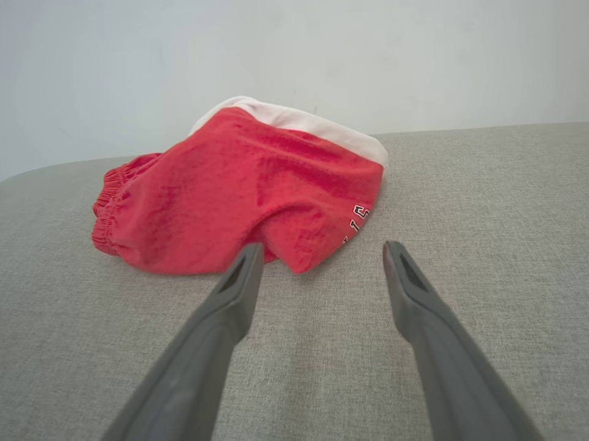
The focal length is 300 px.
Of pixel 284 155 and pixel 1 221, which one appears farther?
pixel 1 221

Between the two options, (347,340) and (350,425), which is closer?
(350,425)

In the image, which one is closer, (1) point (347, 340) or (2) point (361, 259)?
(1) point (347, 340)

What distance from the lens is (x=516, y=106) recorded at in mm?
493

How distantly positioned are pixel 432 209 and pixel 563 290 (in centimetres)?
10.4

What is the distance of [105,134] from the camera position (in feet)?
2.41

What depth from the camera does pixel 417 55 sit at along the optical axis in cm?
50.1

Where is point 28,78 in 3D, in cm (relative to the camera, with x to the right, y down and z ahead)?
(-56.3, -30.1, 71.1)

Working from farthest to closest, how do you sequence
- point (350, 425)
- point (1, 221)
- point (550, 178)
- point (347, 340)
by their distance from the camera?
point (1, 221)
point (550, 178)
point (347, 340)
point (350, 425)

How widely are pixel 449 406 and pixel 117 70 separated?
0.78 meters

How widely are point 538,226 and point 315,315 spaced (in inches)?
6.85

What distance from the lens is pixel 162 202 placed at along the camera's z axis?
0.20 meters

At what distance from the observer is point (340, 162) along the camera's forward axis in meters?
0.22

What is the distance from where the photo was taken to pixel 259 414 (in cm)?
14.1

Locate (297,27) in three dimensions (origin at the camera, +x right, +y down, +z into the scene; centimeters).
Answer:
(0.8, -32.4, 53.0)

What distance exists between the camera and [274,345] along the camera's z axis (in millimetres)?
168

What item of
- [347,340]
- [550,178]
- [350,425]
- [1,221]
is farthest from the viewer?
[1,221]

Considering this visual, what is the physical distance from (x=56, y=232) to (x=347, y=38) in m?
0.49

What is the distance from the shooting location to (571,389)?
11.5 centimetres

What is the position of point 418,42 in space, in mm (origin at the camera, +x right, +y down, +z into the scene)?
(205, -294, 492)

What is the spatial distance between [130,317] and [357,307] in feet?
0.49

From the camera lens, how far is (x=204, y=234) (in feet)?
0.65

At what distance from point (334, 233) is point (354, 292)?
40mm
